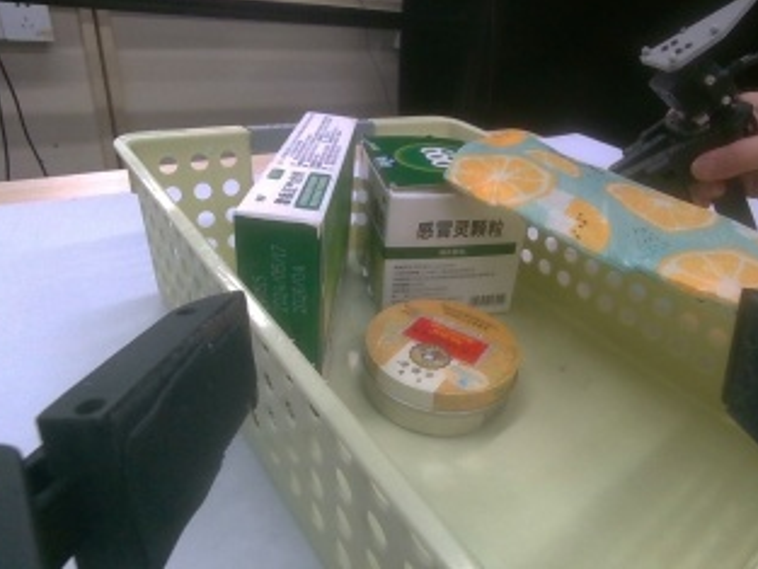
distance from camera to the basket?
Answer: Around 8.4 in
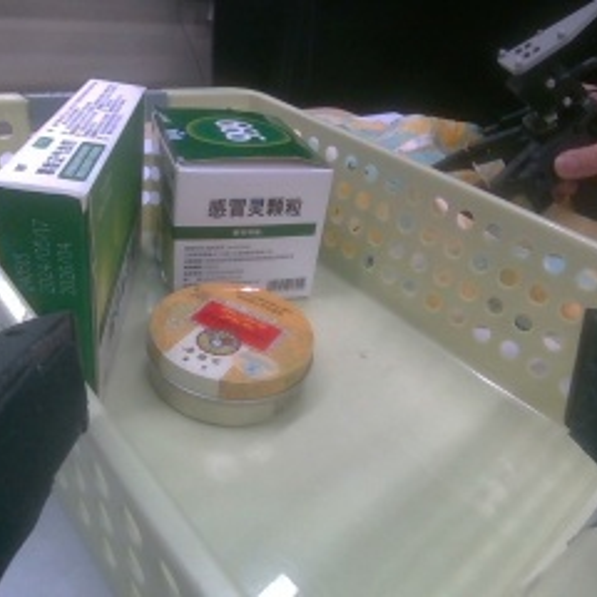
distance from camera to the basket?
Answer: Around 8.0 in
